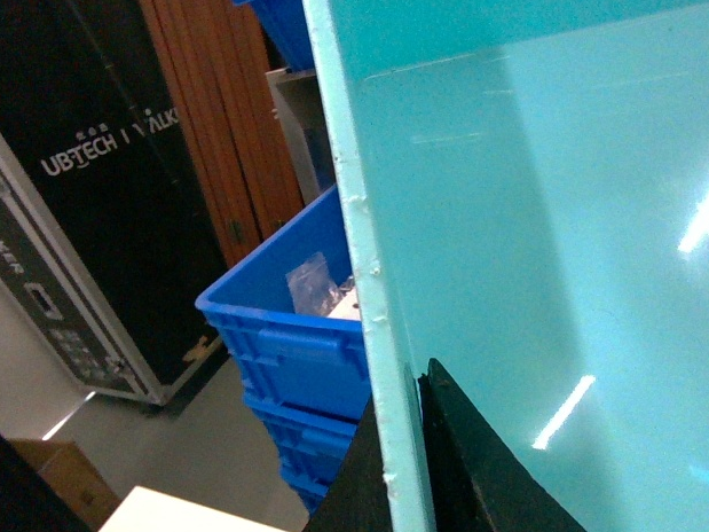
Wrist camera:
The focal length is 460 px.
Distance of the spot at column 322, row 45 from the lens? 7.4 cm.
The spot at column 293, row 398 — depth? 61.6 cm.
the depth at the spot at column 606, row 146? 16.6 cm.
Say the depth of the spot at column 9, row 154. 115.4 cm.
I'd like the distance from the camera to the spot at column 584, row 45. 17.3 cm.
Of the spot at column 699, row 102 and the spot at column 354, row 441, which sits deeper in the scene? The spot at column 699, row 102.
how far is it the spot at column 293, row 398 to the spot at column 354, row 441 56.7 cm.
